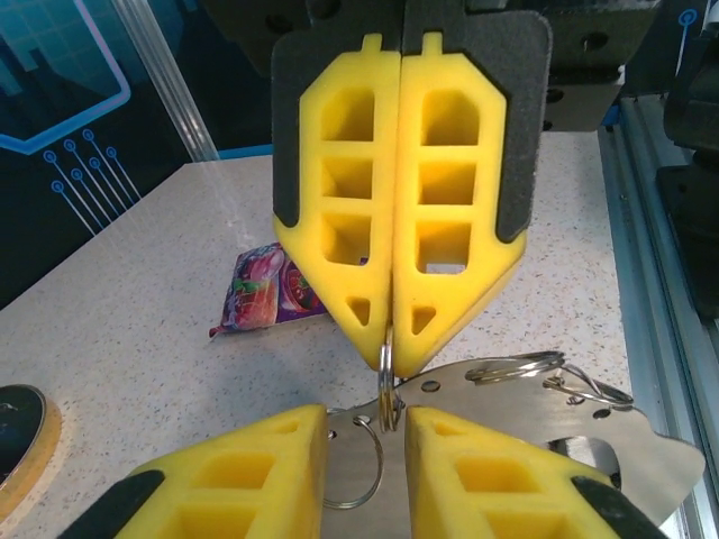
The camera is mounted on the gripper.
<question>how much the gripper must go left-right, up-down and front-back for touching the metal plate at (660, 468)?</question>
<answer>7.7 centimeters to the right, then 2.5 centimeters down, then 1.1 centimeters forward.</answer>
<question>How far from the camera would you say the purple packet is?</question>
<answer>Around 39.2 centimeters.</answer>
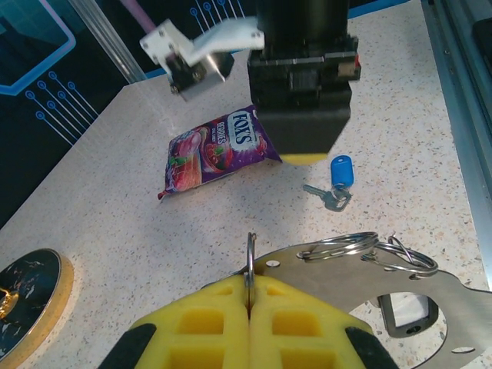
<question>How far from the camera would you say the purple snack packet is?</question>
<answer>Around 37.5 centimeters.</answer>
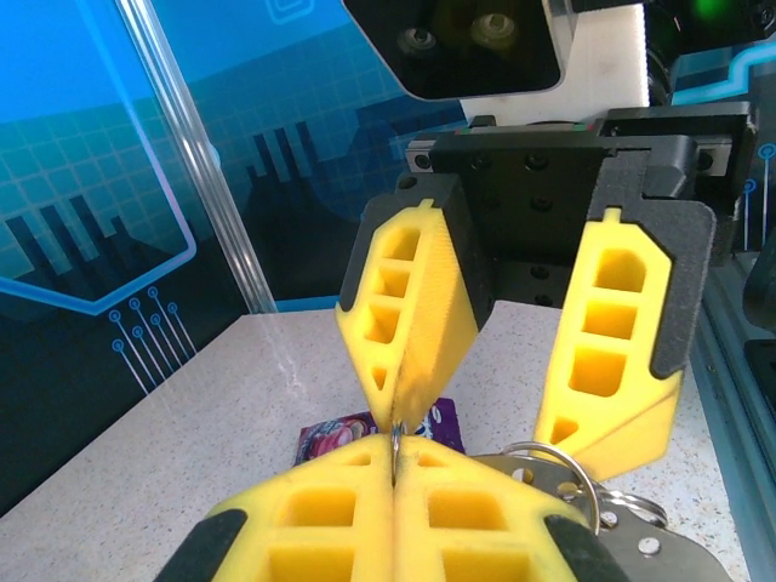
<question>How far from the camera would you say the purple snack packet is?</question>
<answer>Around 44.8 centimeters.</answer>
